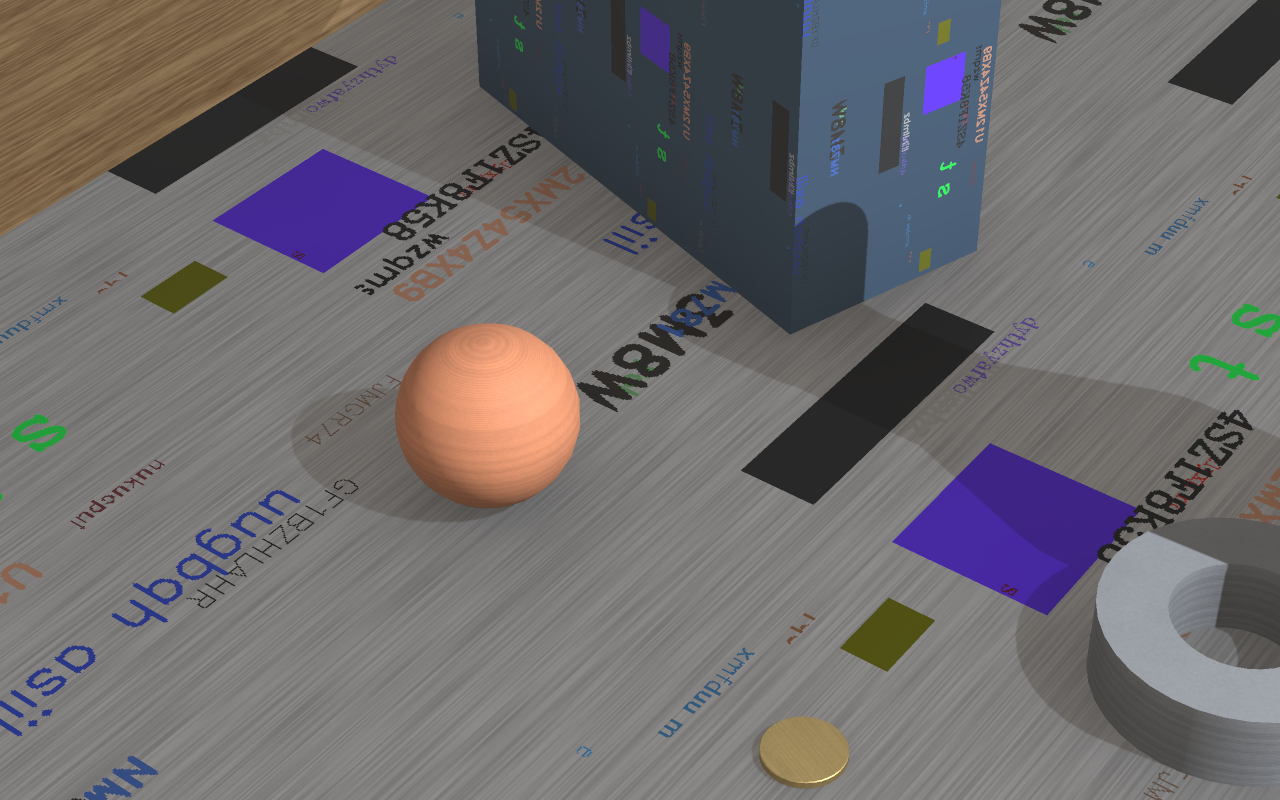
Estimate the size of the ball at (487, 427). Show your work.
Real size ≈ 4.2 cm
Opposite edges: (487, 323), (487, 507)
Size in the image = 507 − 323 = 184 px
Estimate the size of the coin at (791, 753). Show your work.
Real size ≈ 1.9 cm
Opposite edges: (759, 753), (848, 753)
Size in the image = 848 − 759 = 89 px
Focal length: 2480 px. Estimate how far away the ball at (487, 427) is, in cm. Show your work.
Depth = focal length × real size / size in the image = 2480 × 4.2 / 184 = 56.6 cm
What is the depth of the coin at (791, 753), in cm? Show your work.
Depth = focal length × real size / size in the image = 2480 × 1.9 / 89 = 52.9 cm
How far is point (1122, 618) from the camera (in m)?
0.524
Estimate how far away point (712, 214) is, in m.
0.641
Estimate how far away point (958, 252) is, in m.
0.655
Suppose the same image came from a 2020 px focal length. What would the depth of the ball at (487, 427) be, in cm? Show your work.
Depth = focal length × real size / size in the image = 2020 × 4.2 / 184 = 46.1 cm
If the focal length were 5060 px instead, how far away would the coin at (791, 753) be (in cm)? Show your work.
Depth = focal length × real size / size in the image = 5060 × 1.9 / 89 = 108.0 cm
